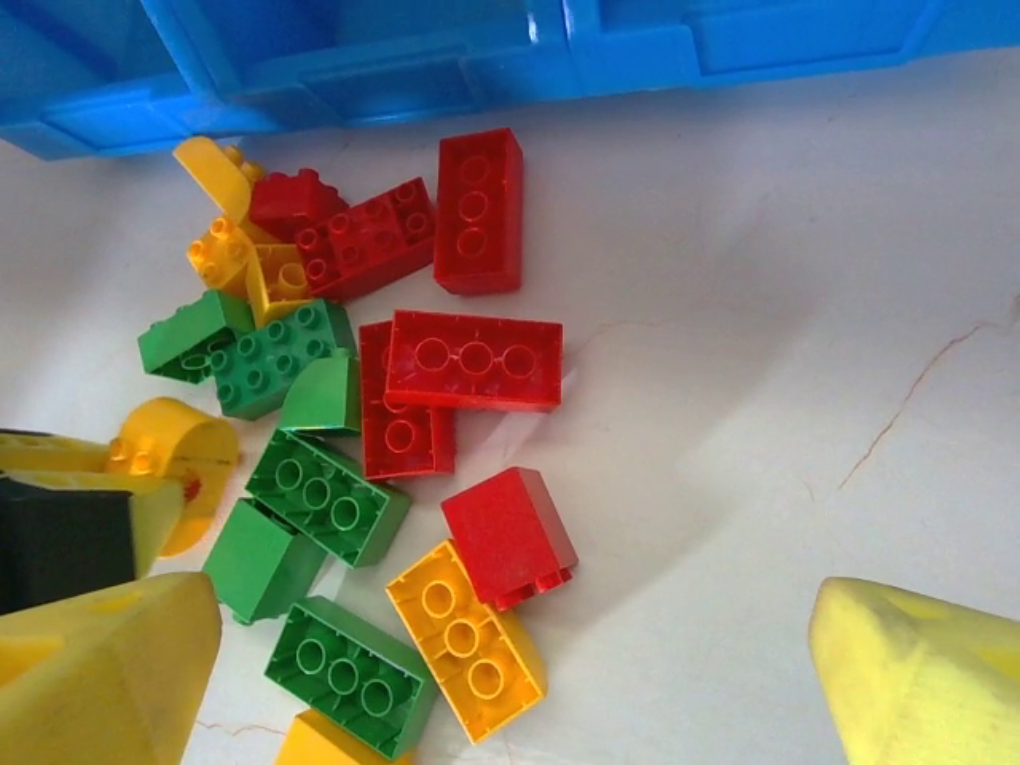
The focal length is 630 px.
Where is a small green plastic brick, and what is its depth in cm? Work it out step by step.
Location: (335, 660)
Endpoints: (285, 626), (425, 721)
Size in pixels = √((425 - 285)² + (721 - 626)²) = 169 px
True size ≈ 6.6 cm
Distance = focal length · true size / size in pixels = 630 · 6.6 / 169 = 24.6 cm
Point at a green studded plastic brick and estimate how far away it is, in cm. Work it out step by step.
Location: (179, 343)
Endpoints: (147, 371), (249, 308)
Size in pixels = √((249 - 147)² + (371 - 308)²) = 120 px
True size ≈ 5.3 cm
Distance = focal length · true size / size in pixels = 630 · 5.3 / 120 = 27.8 cm
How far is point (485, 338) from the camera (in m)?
0.234
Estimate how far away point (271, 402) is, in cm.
27.9
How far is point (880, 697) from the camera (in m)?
0.078
